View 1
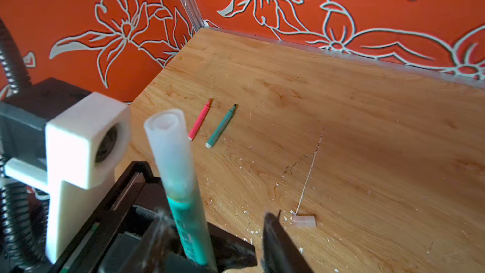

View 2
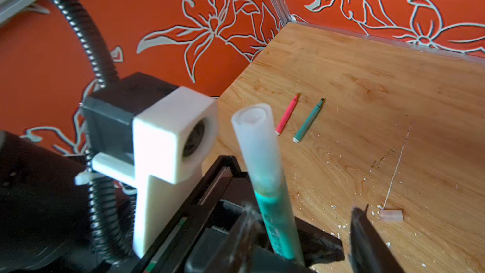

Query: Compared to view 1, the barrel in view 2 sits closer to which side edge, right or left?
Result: right
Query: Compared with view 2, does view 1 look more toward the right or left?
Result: right
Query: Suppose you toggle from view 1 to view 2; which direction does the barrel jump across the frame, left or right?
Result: right
